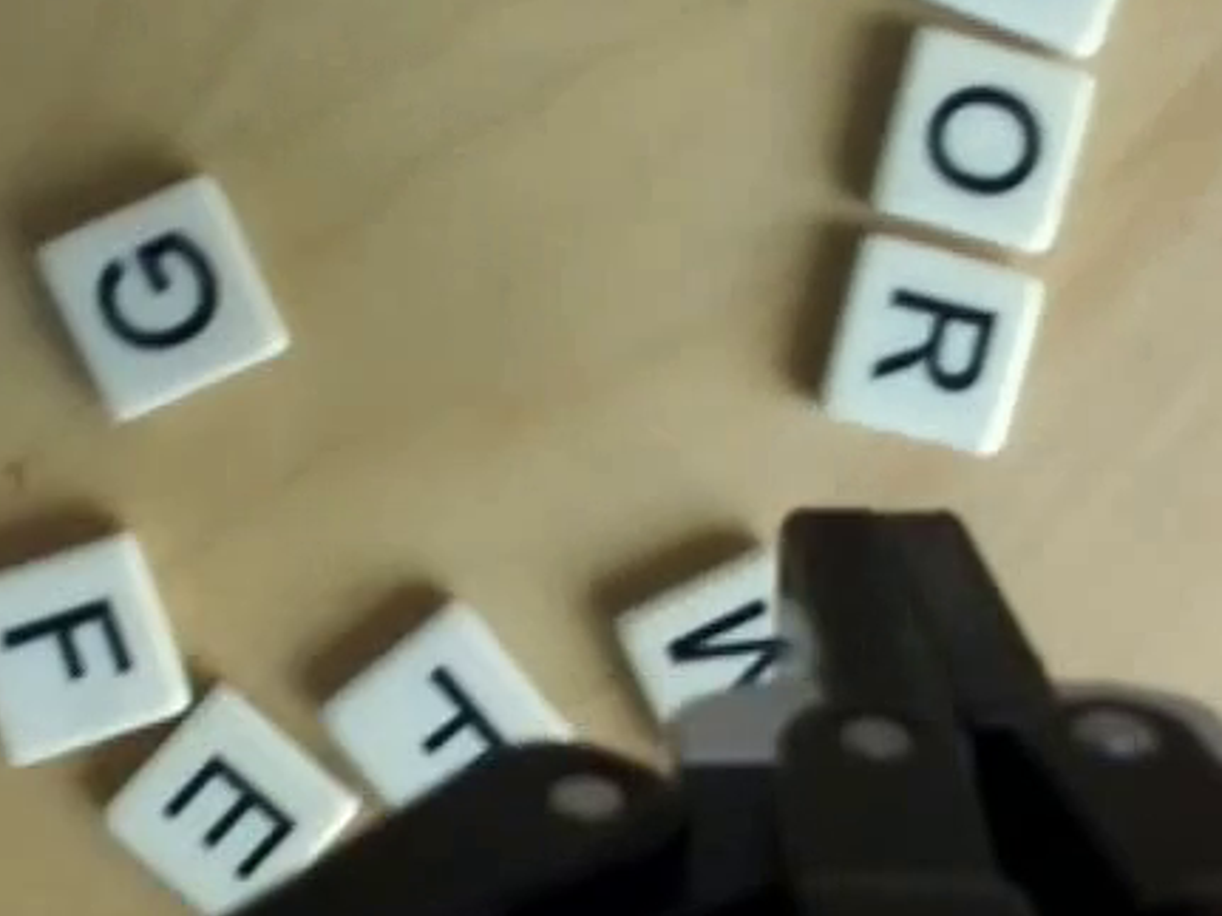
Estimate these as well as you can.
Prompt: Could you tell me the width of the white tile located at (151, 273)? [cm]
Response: 1.9

